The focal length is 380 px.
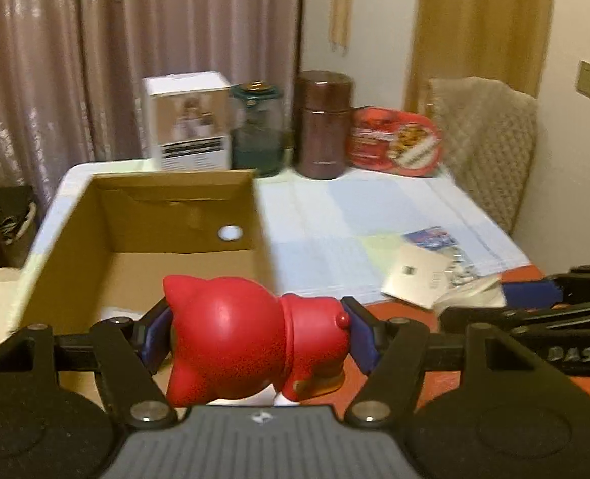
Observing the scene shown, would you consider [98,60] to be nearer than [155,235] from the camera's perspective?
No

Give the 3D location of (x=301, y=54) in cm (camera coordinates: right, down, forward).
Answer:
(3.7, -77.1, 144.2)

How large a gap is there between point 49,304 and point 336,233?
0.425m

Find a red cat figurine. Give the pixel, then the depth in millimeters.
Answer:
(256, 340), 115 millimeters

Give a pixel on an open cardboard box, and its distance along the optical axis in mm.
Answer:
(175, 219), 484 mm

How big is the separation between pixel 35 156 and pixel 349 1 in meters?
1.457

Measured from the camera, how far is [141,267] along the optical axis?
487 millimetres

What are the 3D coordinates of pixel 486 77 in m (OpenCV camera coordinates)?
(0.519, -0.415, 0.841)

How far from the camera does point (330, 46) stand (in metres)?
1.163

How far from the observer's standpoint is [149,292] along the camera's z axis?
0.453 meters

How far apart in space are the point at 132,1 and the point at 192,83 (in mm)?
939

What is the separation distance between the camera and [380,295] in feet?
1.615

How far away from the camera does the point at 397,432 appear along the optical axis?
0.193 ft

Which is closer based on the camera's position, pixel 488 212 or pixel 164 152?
pixel 164 152

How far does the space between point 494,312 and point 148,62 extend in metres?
1.541

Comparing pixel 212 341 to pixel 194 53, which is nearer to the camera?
pixel 212 341

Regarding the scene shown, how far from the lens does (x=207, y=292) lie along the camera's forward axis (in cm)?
12.2

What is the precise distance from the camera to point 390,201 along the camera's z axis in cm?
68.7

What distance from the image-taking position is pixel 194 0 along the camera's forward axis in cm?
120.9

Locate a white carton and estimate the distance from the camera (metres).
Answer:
(190, 128), 0.600 metres
